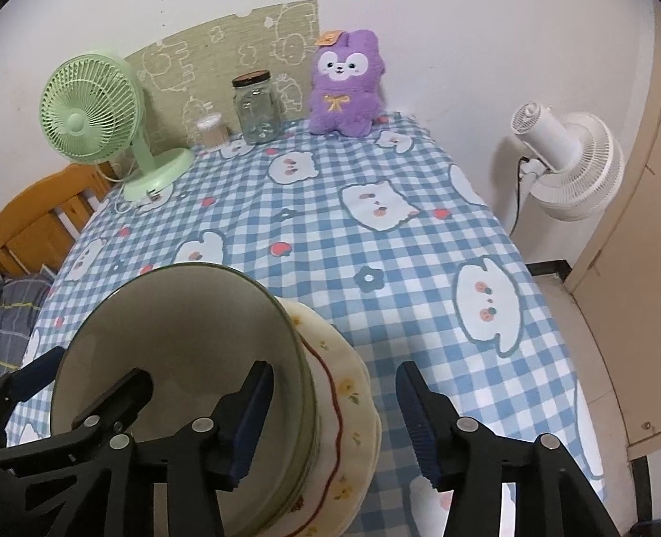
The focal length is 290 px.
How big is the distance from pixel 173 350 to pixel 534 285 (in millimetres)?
317

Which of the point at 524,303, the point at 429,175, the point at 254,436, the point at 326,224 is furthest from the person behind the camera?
the point at 429,175

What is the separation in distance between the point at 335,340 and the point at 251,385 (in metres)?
0.10

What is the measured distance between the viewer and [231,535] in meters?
0.05

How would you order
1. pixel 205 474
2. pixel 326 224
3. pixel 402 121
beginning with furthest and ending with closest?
pixel 402 121 → pixel 326 224 → pixel 205 474

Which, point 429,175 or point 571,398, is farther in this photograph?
point 429,175

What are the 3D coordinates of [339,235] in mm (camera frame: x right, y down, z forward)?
(10, -36, 319)

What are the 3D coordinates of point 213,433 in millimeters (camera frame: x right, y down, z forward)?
(-33, 45, 66)

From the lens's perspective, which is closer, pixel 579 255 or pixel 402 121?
pixel 402 121

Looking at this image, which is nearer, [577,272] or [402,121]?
[402,121]

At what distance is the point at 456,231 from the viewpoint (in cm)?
30.9

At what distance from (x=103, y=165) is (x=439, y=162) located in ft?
2.44

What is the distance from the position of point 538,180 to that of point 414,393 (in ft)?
2.22

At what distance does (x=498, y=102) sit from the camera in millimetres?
547

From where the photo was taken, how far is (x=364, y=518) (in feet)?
0.46

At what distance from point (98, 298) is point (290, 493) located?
0.39 meters

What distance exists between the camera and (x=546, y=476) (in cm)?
4.3

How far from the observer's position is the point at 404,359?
0.22 meters

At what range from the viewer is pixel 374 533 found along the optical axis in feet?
0.43

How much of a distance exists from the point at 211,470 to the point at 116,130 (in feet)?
1.64

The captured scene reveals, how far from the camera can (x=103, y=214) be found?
458mm

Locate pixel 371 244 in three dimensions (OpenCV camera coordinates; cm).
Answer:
(4.2, -2.5, 30.5)

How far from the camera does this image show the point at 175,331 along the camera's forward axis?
0.14 m
